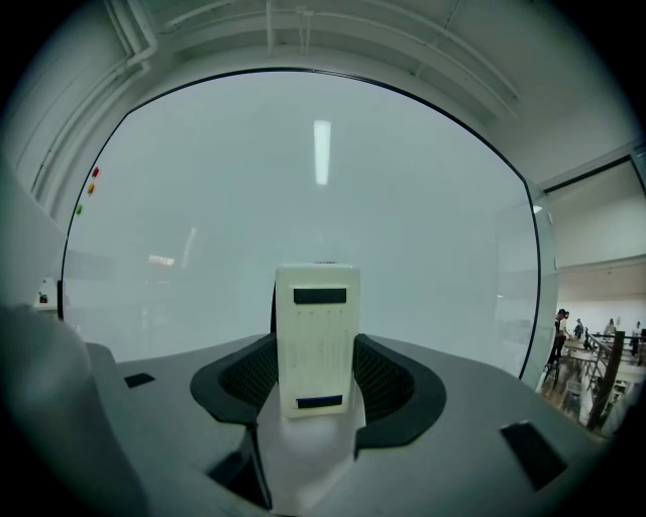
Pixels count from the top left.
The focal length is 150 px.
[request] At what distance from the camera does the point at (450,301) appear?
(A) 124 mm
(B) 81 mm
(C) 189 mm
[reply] A
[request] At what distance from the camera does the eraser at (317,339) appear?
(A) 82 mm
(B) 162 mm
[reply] A
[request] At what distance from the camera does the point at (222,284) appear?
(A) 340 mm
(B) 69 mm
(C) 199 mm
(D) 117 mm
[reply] D
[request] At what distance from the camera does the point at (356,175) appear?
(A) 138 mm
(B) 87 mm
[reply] A
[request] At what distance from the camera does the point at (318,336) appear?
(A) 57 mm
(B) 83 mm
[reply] B
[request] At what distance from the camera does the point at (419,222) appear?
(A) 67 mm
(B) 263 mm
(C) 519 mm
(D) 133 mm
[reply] D
